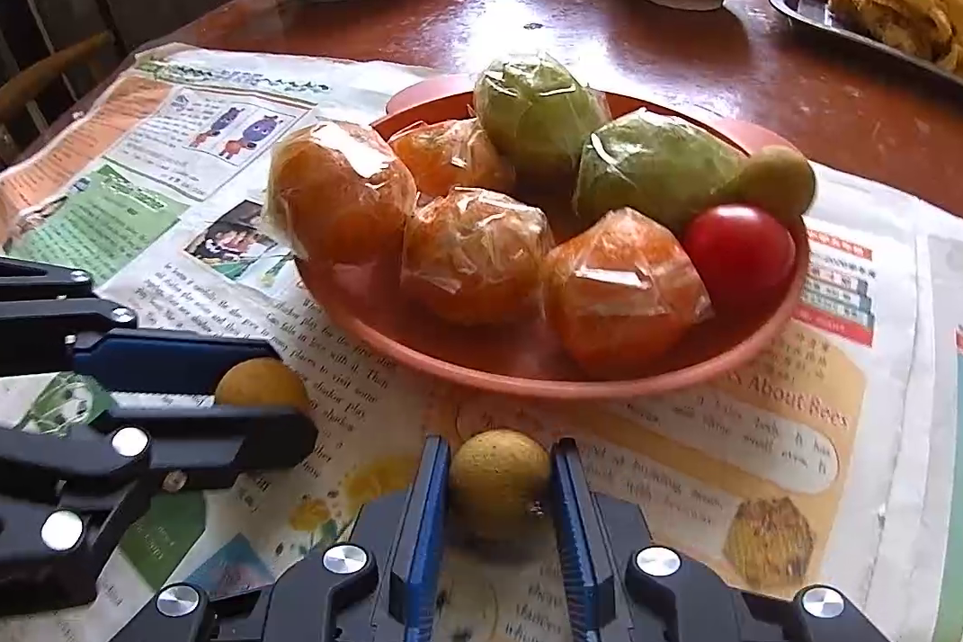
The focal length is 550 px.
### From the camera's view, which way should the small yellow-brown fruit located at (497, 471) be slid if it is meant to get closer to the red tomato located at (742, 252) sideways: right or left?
right

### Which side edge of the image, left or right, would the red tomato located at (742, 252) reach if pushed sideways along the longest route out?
left

